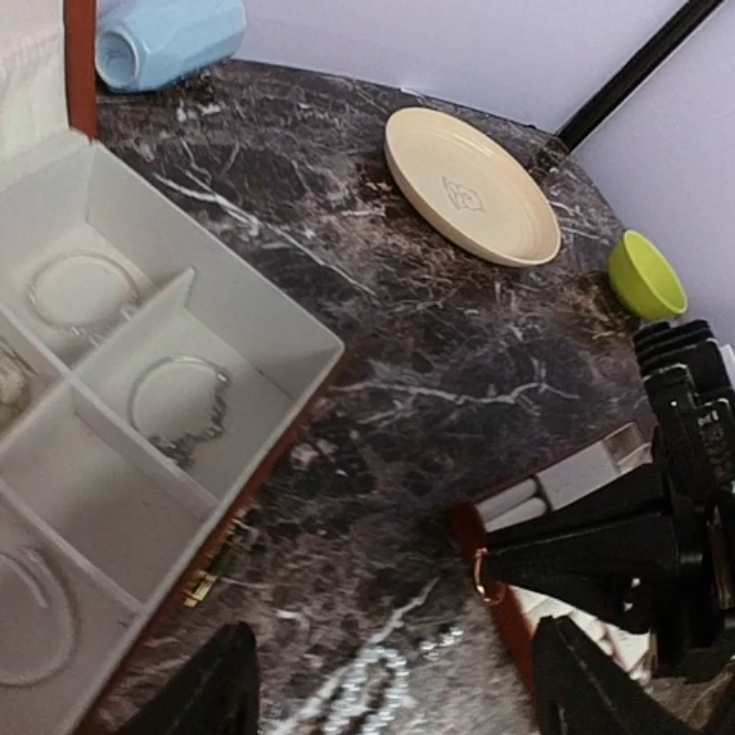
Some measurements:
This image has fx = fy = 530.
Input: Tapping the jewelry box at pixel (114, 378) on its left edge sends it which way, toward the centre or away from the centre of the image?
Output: toward the centre
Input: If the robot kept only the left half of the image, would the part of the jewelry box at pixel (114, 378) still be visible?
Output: yes
